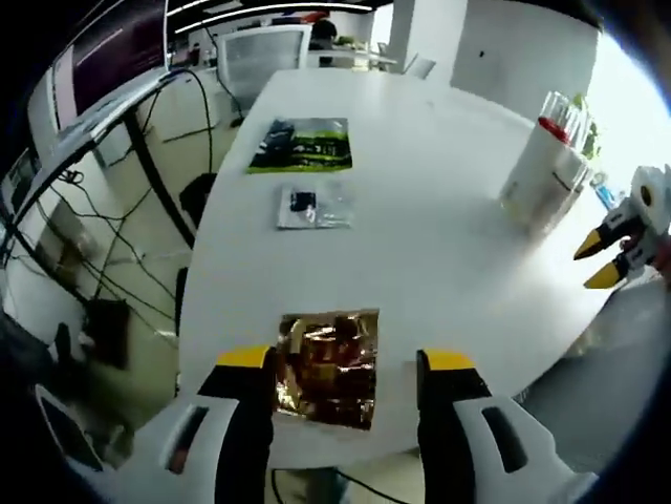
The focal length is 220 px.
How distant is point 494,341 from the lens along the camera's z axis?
5.00 inches

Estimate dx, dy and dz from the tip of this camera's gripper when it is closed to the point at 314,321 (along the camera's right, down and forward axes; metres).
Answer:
(-0.013, -0.009, 0.004)

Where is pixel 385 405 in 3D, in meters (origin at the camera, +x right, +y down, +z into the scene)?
(0.027, 0.090, 0.106)

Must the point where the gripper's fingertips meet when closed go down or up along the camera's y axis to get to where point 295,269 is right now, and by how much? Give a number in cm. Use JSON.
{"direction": "up", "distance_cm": 3.8}

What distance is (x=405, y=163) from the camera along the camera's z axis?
0.811ft

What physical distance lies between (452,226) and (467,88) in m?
3.671

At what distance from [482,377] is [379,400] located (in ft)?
0.251

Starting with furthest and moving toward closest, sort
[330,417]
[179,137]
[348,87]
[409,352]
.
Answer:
[179,137] → [348,87] → [409,352] → [330,417]

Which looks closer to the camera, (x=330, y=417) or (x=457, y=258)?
(x=330, y=417)

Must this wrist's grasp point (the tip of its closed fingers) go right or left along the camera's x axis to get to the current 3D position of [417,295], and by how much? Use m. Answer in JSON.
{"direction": "right", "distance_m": 0.058}

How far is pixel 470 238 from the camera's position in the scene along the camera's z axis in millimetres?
182

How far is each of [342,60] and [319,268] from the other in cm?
399.3

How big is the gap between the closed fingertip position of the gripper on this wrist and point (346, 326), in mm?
10

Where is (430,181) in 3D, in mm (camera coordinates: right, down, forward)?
(103, -80, 229)

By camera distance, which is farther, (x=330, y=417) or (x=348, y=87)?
(x=348, y=87)

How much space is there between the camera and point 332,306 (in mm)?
142

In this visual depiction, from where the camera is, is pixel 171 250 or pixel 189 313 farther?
pixel 171 250

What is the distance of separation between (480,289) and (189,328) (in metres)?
0.224

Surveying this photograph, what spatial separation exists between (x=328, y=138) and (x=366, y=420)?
29.9 cm

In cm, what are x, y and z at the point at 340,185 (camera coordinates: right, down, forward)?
(0.1, -6.5, 21.2)

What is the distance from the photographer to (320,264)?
0.526 ft

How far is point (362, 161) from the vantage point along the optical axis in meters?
0.241

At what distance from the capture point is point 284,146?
0.823 feet

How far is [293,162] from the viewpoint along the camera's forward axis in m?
0.231

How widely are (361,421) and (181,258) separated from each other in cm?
128.2

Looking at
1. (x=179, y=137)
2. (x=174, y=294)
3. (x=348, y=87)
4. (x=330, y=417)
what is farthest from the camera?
(x=179, y=137)

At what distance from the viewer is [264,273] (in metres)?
0.153
